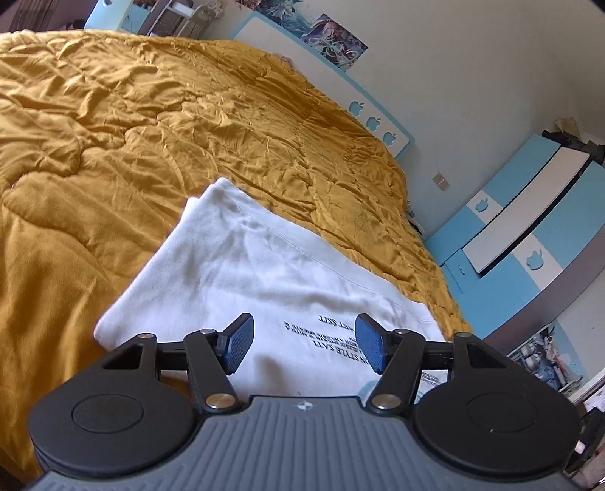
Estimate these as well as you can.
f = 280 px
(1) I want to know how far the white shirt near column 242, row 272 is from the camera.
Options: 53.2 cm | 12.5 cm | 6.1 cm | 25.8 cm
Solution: 25.8 cm
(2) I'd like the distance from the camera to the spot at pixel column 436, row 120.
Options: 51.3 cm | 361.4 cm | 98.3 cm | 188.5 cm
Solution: 188.5 cm
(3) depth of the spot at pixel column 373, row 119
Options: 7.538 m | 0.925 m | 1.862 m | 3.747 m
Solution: 1.862 m
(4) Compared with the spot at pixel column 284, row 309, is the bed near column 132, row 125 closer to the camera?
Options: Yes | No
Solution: No
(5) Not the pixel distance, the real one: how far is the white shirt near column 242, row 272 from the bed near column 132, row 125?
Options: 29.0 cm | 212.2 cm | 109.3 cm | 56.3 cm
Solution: 29.0 cm
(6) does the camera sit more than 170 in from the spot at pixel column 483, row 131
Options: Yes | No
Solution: No
